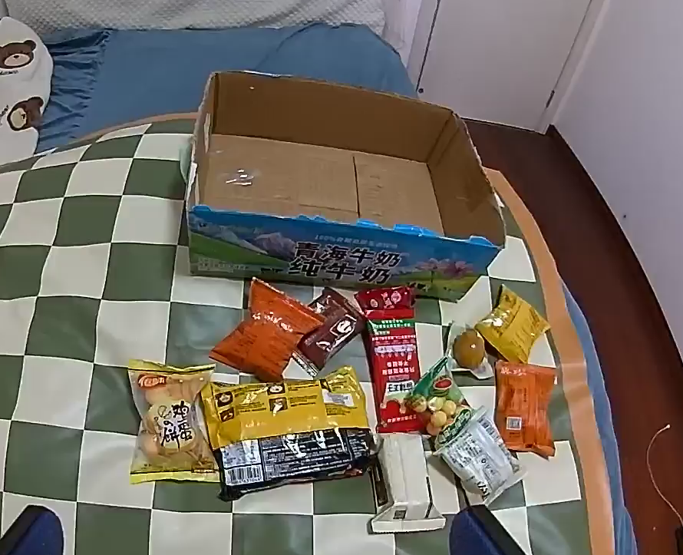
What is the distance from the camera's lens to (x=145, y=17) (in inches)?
62.39

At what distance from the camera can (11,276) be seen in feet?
1.727

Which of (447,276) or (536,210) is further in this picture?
(536,210)

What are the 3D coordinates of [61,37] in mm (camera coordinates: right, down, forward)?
(-1040, -1043, 1485)

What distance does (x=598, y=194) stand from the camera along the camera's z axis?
86.91 inches

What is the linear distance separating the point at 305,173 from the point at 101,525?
1.858 ft

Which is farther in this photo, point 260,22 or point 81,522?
point 260,22

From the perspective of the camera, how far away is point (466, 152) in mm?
722

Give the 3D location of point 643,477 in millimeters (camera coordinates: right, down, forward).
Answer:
(1205, 670, 1421)

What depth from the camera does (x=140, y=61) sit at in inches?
58.13

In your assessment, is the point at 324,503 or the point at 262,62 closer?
the point at 324,503

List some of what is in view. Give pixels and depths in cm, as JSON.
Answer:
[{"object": "white pack", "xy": [406, 487], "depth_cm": 47.3}, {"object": "empty cardboard box", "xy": [471, 176], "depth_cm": 70.5}, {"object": "yellow pack", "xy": [513, 322], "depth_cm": 66.1}, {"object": "orange pack", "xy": [264, 334], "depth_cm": 56.7}, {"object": "red stick pack", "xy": [394, 357], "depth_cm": 59.9}, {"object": "blue sheet", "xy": [191, 57], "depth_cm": 152.4}]

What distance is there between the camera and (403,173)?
0.784 meters

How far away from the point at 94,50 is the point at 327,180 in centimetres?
139.7

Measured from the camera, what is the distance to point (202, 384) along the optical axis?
50.7cm

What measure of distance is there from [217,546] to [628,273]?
2.266 m

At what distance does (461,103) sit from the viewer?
2419mm

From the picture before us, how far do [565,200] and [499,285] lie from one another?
179.6 centimetres
